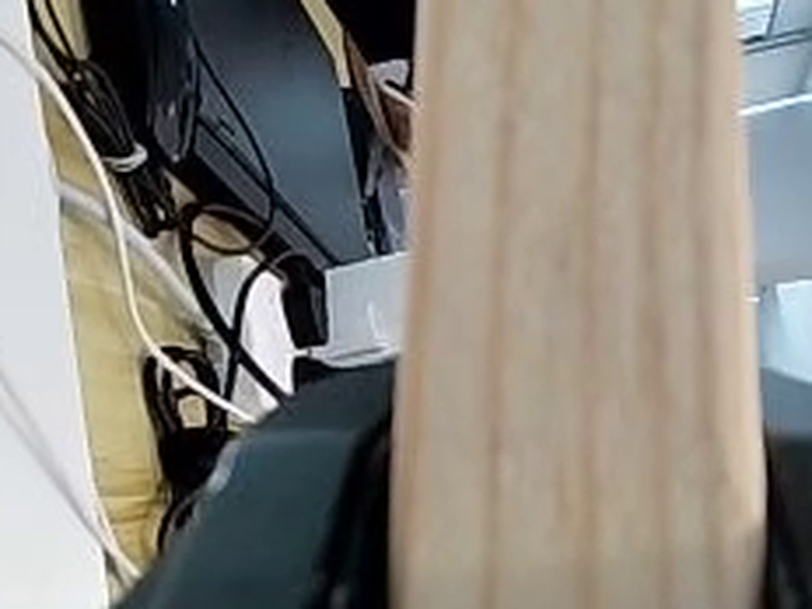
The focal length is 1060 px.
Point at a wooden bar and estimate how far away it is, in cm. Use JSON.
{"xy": [575, 481], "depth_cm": 7.1}
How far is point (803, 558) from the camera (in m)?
0.068
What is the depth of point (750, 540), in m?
0.071
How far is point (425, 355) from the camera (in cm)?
7.4
